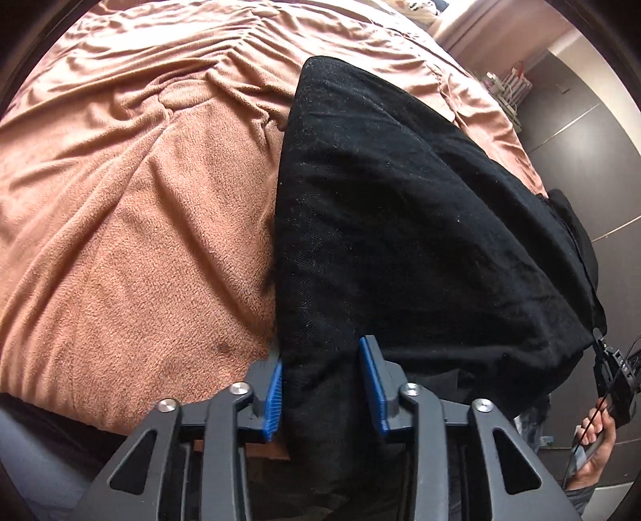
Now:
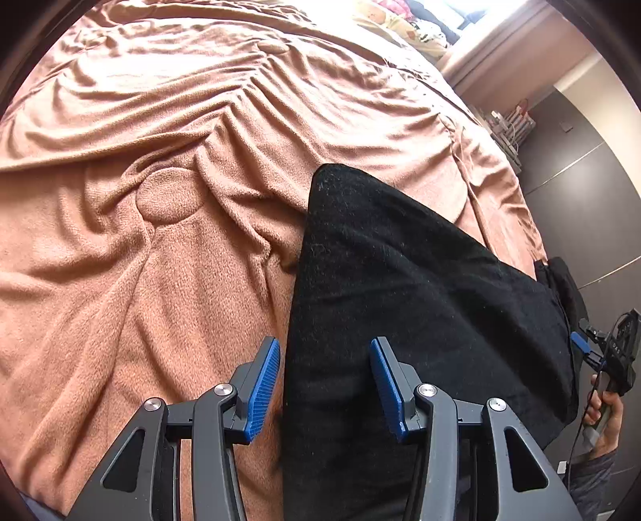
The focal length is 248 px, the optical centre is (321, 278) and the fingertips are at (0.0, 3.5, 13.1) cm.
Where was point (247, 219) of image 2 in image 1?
[250, 100]
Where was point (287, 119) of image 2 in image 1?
[282, 53]
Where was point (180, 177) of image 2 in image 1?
[195, 84]
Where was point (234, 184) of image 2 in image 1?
[239, 83]
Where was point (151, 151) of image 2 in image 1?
[170, 71]
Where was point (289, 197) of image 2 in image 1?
[283, 89]
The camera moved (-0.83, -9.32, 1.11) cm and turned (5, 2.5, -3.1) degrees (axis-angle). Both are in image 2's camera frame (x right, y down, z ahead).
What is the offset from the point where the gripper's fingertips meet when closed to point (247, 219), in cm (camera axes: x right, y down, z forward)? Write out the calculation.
Same point in image 1: (250, 100)
Lens distortion: too large to triangulate
Depth by eye: about 15.3 cm
Right of the camera: about -4.8 cm
Down from the camera: about -3.8 cm
Offset = (right, down, depth) - fingertips = (-4.8, -3.8, 15.3) - (0.0, 3.5, 13.1) = (-4.8, -7.3, 2.2) cm
Between the fingers? no
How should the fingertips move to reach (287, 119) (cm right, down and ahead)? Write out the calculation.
Same point in image 1: (282, 53)
Lens distortion: too large to triangulate
Depth by eye: about 21.4 cm
Right of the camera: about -3.4 cm
Down from the camera: about -16.2 cm
Offset = (right, down, depth) - fingertips = (-3.4, -16.2, 21.4) - (0.0, 3.5, 13.1) = (-3.4, -19.7, 8.3) cm
Between the fingers? no
